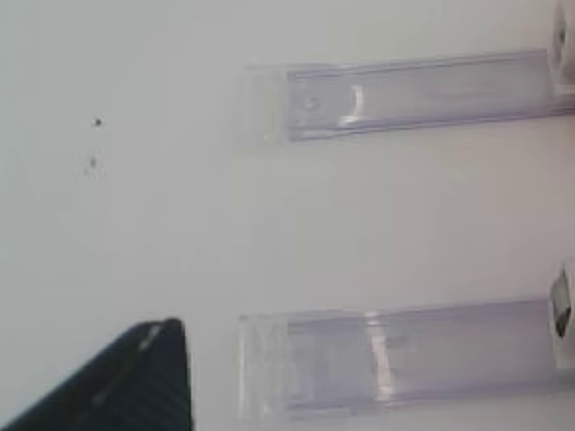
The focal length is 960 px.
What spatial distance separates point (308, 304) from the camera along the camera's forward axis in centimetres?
32.4

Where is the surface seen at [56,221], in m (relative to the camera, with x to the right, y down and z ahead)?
(-0.081, 0.001, 0.363)

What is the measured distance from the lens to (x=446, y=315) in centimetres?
31.0

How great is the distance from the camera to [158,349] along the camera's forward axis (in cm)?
11.1

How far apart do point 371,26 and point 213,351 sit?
147mm

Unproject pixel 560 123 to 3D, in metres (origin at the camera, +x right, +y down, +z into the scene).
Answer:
(0.099, -0.033, 0.341)

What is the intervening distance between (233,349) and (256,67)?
11.9 centimetres

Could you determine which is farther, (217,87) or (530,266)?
(217,87)

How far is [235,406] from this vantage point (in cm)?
31.0

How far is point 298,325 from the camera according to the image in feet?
1.049

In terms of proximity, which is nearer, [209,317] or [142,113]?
[209,317]

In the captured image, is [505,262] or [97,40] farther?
[97,40]

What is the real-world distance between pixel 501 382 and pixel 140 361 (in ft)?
0.676

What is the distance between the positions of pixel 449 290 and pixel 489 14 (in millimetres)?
126

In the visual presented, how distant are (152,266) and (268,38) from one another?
10.8 cm

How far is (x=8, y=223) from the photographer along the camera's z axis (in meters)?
0.366

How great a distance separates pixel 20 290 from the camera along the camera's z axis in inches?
13.77

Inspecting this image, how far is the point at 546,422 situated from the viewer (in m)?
0.284

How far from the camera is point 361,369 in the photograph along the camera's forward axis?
0.308 m

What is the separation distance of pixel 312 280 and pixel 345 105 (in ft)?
0.246

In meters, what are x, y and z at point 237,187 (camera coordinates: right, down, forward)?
(-0.018, -0.010, 0.355)
